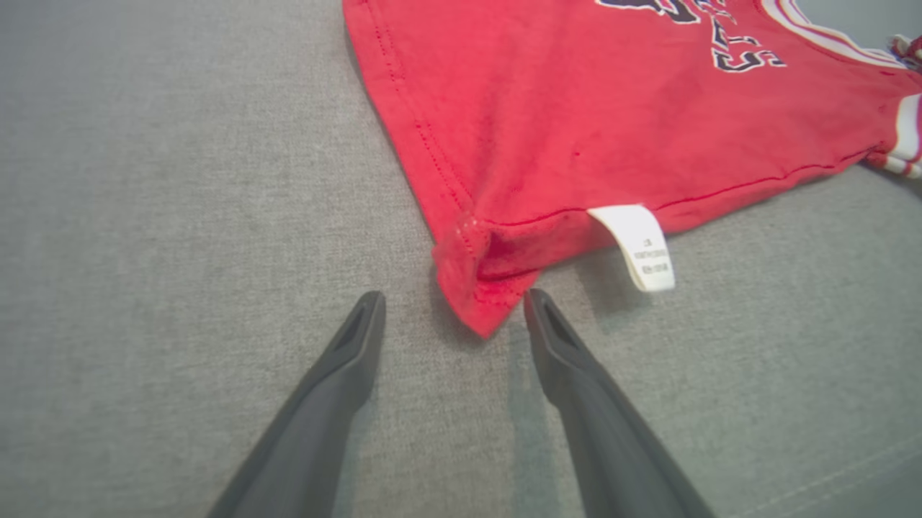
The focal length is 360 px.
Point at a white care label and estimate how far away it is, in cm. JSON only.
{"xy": [629, 220], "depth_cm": 11.0}
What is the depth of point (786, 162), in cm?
16.1
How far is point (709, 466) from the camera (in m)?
0.106
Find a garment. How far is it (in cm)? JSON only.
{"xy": [670, 105], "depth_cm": 16.8}
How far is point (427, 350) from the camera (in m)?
0.106
